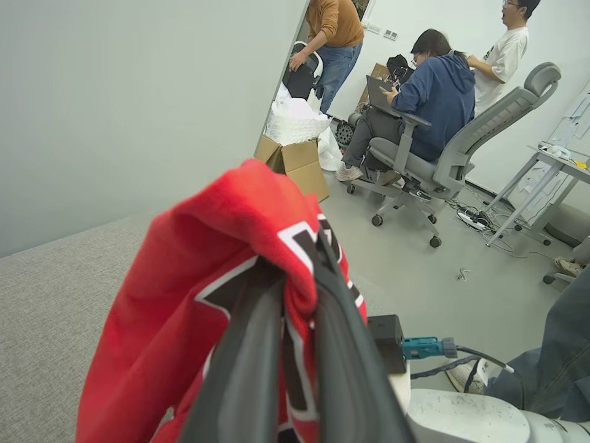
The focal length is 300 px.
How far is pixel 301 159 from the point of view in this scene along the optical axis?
1.51m

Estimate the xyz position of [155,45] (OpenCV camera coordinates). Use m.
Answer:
(-0.295, -0.373, 0.606)

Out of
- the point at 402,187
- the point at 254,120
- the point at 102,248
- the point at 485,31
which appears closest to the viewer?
the point at 102,248

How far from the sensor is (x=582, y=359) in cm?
61.3

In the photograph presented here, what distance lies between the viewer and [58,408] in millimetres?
234

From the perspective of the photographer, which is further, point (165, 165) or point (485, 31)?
point (485, 31)

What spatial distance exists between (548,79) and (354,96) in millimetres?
2263

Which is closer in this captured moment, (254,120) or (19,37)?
(19,37)

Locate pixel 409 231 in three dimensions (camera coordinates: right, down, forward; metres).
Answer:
(0.659, 0.054, 1.760)

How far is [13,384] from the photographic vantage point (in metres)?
0.23

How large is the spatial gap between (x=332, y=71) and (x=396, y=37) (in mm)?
1712

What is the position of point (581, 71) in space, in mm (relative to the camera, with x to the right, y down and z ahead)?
(2389, -1248, 2416)

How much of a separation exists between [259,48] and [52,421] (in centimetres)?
94.2

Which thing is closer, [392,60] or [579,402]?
[579,402]

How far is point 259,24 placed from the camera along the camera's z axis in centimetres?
81.3

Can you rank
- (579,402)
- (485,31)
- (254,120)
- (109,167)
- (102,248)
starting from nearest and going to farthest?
(102,248), (579,402), (109,167), (254,120), (485,31)

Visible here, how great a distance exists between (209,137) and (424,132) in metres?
1.08

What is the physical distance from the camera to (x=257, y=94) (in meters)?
1.01

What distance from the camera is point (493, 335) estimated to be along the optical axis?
4.014 feet

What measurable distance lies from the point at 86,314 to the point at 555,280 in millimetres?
2417

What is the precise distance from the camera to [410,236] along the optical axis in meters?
1.71

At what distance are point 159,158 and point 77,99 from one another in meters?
0.27

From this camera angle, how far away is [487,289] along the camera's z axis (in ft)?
5.01
